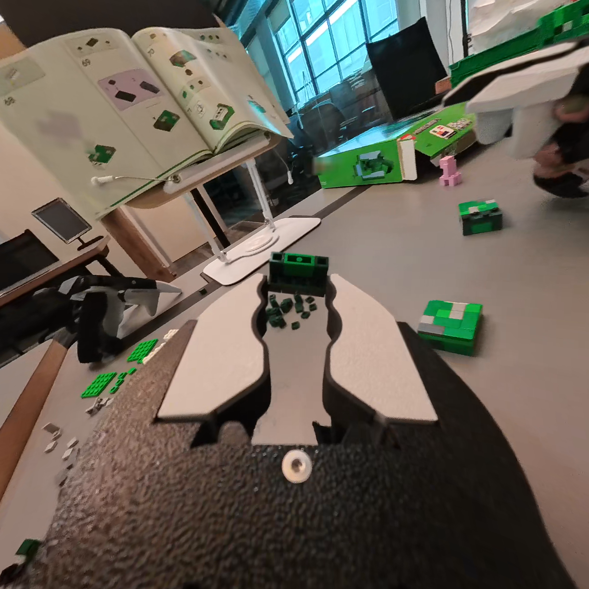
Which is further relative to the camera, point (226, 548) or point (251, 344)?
point (251, 344)

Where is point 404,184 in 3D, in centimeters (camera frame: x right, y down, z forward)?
(20.3, -20.3, 45.7)

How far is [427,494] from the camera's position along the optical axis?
46 mm

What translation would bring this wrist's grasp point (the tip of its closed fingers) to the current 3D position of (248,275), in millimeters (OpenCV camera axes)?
(-76, -21, 262)

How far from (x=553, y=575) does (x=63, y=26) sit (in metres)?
0.552

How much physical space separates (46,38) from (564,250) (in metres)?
0.577

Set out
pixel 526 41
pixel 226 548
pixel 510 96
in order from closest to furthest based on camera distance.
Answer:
pixel 226 548, pixel 510 96, pixel 526 41

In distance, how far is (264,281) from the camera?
12.0 cm

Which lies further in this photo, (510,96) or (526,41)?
(526,41)

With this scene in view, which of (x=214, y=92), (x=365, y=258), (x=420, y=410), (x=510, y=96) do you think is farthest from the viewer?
(x=214, y=92)

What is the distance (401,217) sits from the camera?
0.355 metres

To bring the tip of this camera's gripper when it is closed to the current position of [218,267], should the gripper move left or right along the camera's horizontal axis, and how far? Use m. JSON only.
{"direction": "left", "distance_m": 0.152}

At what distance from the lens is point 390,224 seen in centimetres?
35.2

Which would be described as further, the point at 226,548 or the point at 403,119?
the point at 403,119

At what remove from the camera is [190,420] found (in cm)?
6.2

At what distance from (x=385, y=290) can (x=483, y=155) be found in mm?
371

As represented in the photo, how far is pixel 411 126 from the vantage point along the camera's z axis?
1.469 ft

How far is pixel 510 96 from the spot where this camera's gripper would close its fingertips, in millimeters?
193

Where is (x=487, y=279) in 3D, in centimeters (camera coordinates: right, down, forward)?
(16.1, -1.3, 20.6)

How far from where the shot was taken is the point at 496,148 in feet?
1.389

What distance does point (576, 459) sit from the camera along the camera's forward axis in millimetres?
107

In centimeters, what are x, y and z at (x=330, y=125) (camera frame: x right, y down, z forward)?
(49.7, -230.6, 338.0)

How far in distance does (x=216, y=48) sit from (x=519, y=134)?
469 millimetres

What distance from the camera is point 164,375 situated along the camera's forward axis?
72mm

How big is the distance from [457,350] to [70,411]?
0.409 meters

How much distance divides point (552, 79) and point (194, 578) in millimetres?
278

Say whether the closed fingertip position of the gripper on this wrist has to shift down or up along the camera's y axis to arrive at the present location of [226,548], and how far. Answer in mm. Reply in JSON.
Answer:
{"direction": "down", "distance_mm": 50}
